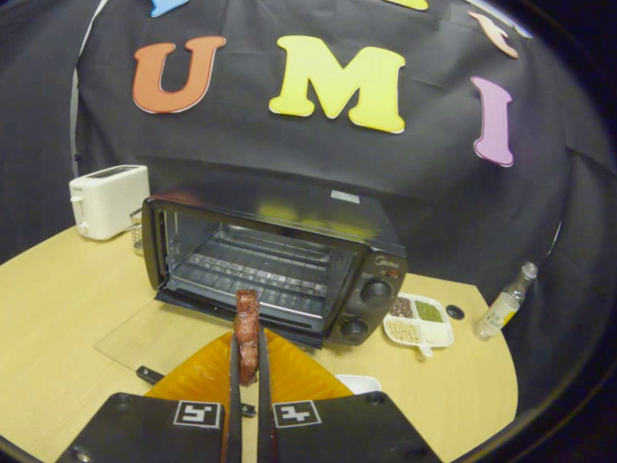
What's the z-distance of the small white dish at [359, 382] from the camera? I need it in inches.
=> The small white dish at [359, 382] sits about 10.0 inches away.
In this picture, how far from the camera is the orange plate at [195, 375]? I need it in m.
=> Roughly 0.083 metres from the viewpoint.
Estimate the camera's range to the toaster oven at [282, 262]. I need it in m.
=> About 0.468 metres.
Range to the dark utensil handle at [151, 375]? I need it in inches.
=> Roughly 8.0 inches from the viewpoint.
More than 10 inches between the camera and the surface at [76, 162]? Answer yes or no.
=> yes
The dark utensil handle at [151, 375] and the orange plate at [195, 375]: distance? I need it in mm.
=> approx 211 millimetres
